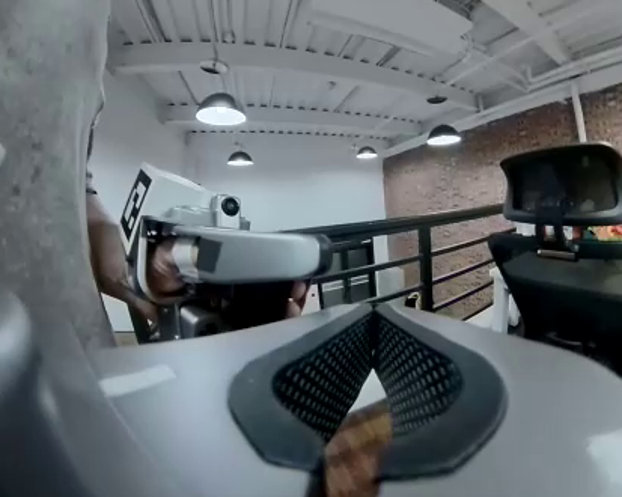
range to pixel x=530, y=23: 0.803 m
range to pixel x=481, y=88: 2.560 m
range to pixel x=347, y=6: 1.172 m
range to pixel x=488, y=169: 3.085 m
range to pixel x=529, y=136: 2.150 m
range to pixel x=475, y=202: 3.563 m
